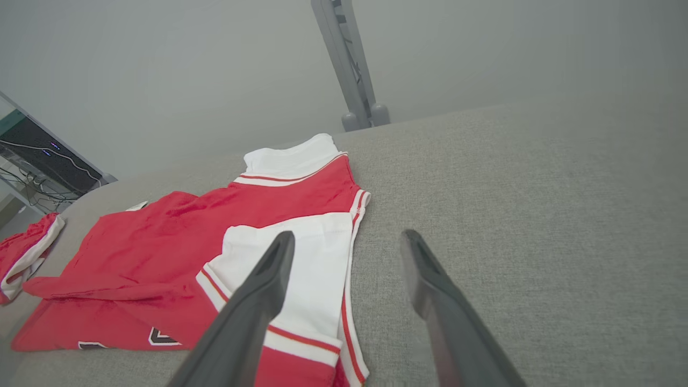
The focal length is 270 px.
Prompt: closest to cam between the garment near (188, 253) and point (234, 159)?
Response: garment near (188, 253)

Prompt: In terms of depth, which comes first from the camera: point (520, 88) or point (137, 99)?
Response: point (520, 88)

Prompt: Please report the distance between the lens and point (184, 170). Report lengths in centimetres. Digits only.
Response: 45.1

